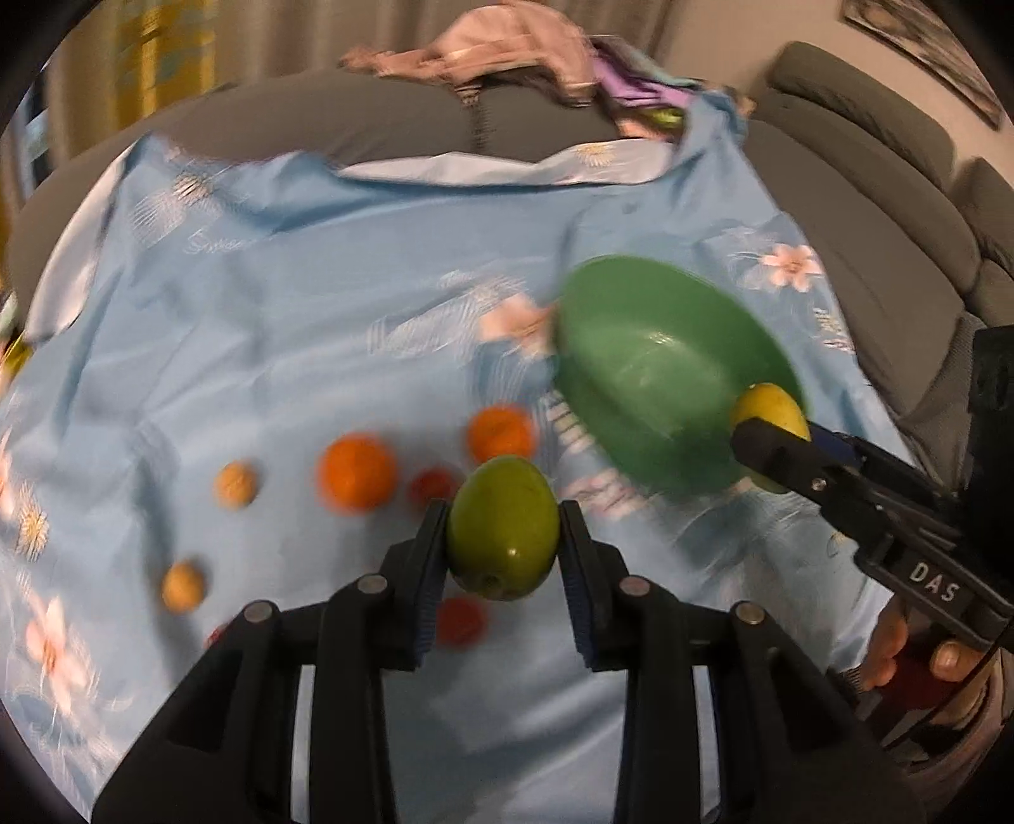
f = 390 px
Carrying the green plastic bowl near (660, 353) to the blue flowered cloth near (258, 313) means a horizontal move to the left in the frame.
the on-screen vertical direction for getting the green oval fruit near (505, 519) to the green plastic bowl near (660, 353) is up
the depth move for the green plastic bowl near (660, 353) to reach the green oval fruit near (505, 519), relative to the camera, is closer
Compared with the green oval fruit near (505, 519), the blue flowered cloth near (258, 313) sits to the left in the photo.
